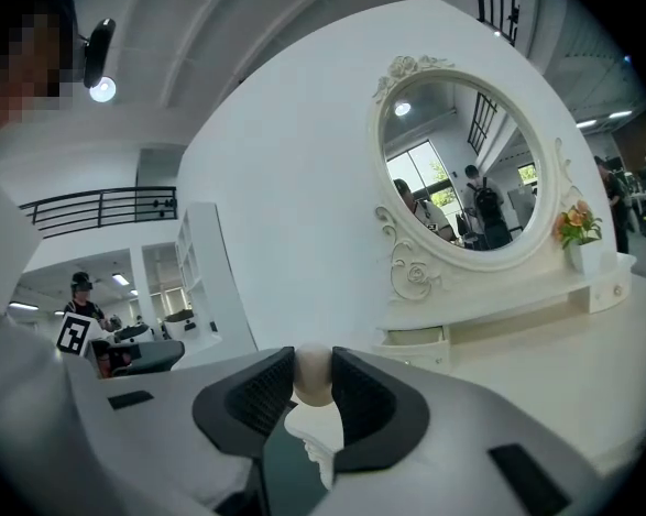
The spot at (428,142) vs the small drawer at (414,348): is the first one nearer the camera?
No

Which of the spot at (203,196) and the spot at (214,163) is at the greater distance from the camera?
The spot at (203,196) is deeper.

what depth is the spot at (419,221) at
Approximately 43.2 cm.

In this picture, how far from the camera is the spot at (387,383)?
Somewhere near 5.9 cm.

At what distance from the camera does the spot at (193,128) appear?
Maybe 318.3 cm.

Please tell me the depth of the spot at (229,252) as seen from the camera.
The depth is 124.7 cm.

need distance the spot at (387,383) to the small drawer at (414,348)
Approximately 32.4 cm.

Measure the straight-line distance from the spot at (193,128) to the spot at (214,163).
Roughly 415.8 cm.

